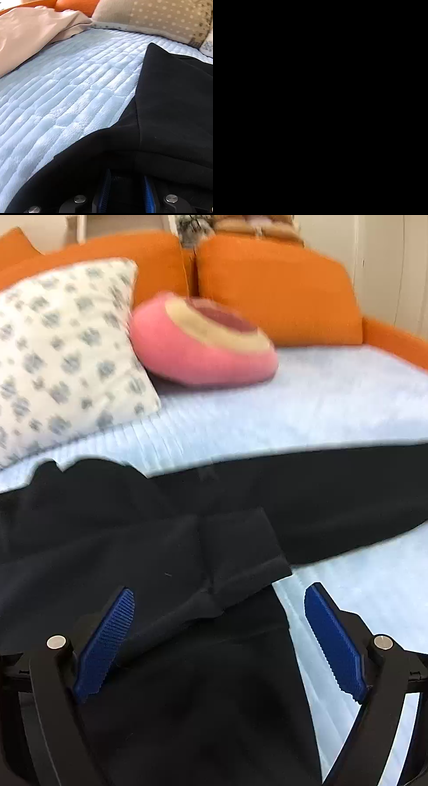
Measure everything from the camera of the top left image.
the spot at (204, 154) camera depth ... 8.8 cm
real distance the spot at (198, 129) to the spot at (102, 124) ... 9.1 cm
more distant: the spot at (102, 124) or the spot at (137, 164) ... the spot at (102, 124)
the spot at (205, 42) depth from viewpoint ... 36.5 cm
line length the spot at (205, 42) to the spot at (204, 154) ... 42.8 cm
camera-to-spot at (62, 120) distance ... 15.4 cm
